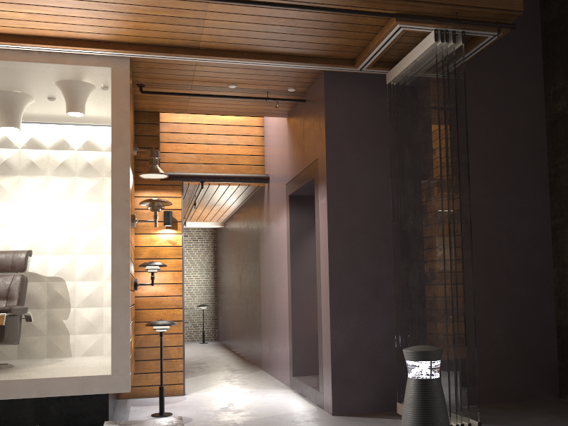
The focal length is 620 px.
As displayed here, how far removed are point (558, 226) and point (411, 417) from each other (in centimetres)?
286

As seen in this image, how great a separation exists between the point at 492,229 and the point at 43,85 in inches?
168

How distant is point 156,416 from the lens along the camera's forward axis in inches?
215

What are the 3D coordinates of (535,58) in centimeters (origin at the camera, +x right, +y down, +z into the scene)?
(249, -153, 620)

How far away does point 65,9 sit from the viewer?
4.46 metres

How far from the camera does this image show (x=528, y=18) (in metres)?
6.24

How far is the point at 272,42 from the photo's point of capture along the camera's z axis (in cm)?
507

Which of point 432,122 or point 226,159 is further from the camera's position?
point 226,159

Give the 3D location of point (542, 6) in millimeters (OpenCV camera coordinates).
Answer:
(2568, -2043, 6232)

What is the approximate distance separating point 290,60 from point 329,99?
0.57m

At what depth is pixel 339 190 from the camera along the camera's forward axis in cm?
559

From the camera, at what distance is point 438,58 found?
4.71 meters

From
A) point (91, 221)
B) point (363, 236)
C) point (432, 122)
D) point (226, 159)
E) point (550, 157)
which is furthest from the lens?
point (226, 159)

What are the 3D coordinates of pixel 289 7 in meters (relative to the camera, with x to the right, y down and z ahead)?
(0.04, -1.38, 4.28)

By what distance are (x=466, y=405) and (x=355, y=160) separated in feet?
7.73

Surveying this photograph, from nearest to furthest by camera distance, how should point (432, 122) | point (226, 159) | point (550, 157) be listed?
1. point (432, 122)
2. point (550, 157)
3. point (226, 159)

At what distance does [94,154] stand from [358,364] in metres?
3.53

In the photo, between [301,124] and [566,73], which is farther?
[301,124]

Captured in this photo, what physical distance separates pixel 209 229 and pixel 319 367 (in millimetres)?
9317

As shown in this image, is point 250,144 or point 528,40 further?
point 250,144

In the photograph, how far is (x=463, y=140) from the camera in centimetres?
466

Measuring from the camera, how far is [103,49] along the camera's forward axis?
5.01m

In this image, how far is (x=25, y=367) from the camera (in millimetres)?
5551
